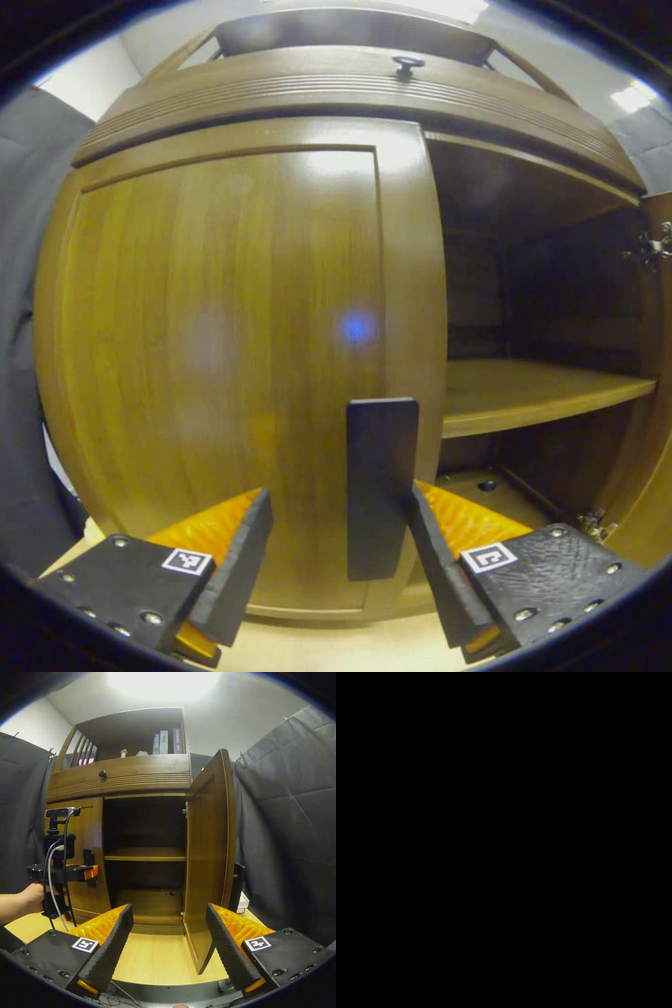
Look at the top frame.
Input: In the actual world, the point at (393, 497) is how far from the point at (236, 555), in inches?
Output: 3.0 in.
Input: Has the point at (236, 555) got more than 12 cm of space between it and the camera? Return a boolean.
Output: False
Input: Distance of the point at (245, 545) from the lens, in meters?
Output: 0.078 m.
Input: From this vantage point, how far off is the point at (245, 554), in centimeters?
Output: 7.5 cm.
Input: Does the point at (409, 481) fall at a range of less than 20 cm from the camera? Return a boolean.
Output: True
